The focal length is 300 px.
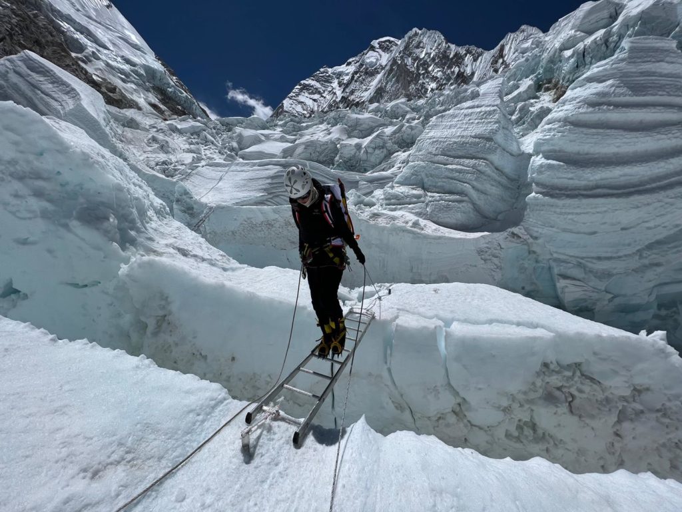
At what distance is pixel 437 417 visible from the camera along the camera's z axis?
330 cm

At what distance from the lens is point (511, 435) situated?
323 cm

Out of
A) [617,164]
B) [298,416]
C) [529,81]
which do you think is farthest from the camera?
[529,81]

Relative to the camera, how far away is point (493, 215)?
309 inches

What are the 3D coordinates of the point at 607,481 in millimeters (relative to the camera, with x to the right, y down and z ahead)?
(1429, 1208, 1623)

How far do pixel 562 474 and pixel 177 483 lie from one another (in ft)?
6.30

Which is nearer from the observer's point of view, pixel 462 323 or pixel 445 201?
pixel 462 323

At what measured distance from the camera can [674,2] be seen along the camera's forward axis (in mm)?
7949

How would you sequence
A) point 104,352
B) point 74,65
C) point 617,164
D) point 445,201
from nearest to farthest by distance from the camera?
point 104,352 → point 617,164 → point 445,201 → point 74,65

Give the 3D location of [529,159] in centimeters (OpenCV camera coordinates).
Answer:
(499, -254, 798)

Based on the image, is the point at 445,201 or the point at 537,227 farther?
the point at 445,201

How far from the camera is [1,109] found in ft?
11.1

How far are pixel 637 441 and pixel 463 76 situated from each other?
3920 cm

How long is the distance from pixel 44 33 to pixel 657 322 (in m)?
35.4

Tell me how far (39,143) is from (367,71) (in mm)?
56083

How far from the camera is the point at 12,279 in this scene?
3117 millimetres

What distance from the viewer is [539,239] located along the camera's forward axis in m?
6.47

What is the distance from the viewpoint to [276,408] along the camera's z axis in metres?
1.78

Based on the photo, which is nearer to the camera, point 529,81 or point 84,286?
point 84,286

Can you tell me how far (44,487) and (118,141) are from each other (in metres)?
14.5

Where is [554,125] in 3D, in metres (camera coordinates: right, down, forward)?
(4.75, -2.91, 6.72)

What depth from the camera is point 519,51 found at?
16609mm

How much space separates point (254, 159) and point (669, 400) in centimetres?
1422
